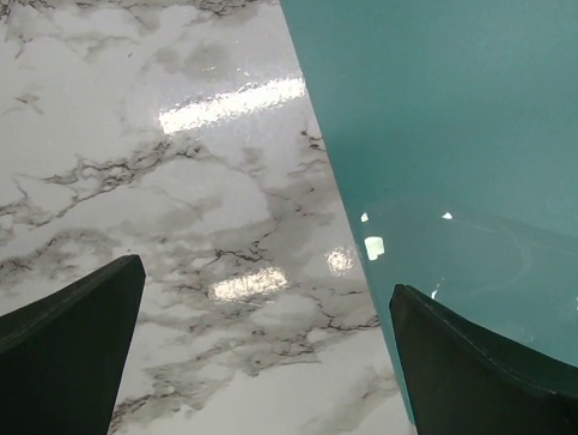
Assess if point (x=121, y=270) is at a larger distance from the camera than point (x=44, y=188). Answer: no
How far is point (x=294, y=199) from me, looking through this camera? Answer: about 295 millimeters
Estimate the distance that separates point (x=356, y=257) and point (x=351, y=82). Answer: about 108 millimeters
Could you figure out which of point (x=490, y=355) and point (x=356, y=257) is farther away? Answer: point (x=356, y=257)
Would you say point (x=239, y=282) lies more than 700 millimeters from where the camera is? Answer: no
Camera-to-point (x=351, y=82) range? Answer: about 282 millimeters
dist point (x=294, y=199) to point (x=121, y=270)? Answer: about 167 millimeters
